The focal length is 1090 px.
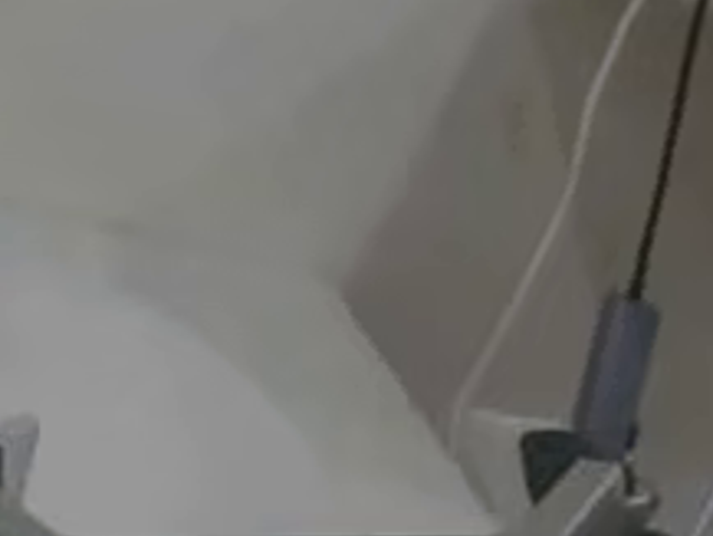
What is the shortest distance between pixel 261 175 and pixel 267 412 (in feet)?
1.01

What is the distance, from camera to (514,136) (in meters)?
0.80

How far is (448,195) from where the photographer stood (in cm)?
79.6

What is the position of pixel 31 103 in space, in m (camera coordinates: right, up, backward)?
(-0.213, 0.107, -0.682)

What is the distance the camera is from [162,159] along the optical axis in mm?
722

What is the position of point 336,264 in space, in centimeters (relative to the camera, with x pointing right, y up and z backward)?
(-1.7, 0.3, -78.8)

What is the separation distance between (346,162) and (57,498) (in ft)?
1.37

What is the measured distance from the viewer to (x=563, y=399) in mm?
870

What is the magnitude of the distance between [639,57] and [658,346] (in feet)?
0.73

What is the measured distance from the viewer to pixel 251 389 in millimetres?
479

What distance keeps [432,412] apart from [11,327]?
0.42 metres

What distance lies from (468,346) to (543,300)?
66 millimetres

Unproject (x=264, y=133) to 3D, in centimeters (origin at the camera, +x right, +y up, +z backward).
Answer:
(-6.5, 9.3, -73.8)

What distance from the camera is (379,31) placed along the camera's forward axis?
73.9cm

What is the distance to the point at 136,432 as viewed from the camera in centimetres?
45.0

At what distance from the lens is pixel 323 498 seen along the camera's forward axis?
0.42 metres

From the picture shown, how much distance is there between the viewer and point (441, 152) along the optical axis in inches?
30.81

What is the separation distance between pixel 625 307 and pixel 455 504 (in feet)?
0.40
